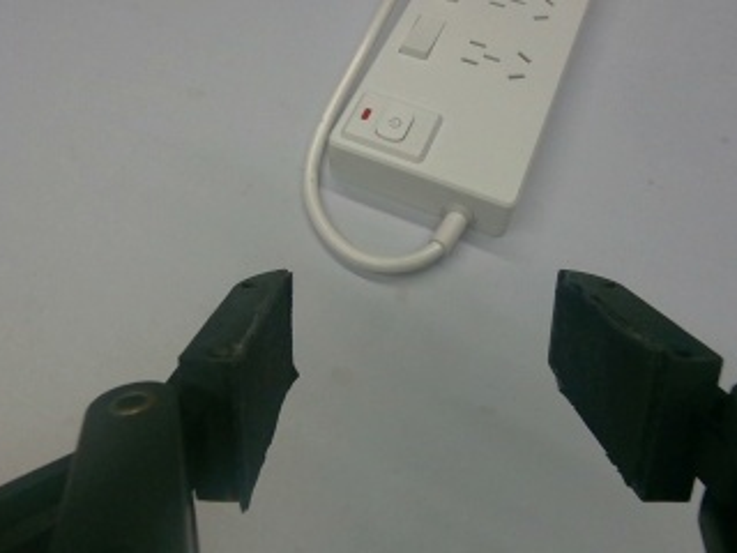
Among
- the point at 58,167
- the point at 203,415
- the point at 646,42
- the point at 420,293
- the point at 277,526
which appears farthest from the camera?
the point at 646,42

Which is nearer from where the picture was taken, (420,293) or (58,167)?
(420,293)

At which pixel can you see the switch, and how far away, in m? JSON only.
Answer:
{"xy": [390, 125], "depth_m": 0.217}

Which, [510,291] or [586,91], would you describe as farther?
[586,91]

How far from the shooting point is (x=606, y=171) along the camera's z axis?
0.786ft

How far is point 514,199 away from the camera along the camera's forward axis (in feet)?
0.675

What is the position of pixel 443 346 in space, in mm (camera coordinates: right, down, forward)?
(31, 29, 204)

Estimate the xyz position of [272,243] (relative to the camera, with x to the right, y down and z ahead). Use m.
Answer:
(-0.043, -0.015, 0.225)

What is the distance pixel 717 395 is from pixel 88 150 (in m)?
0.269

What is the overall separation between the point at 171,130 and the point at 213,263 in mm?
81

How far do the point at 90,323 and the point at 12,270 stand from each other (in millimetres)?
47

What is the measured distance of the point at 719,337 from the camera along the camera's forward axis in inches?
8.07

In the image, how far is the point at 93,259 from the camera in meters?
0.222

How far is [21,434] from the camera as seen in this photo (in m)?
0.191

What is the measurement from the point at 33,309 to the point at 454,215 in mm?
183

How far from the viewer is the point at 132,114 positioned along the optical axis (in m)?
0.256

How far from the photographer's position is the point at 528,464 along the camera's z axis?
0.609 ft

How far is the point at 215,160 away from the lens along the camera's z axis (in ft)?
0.801
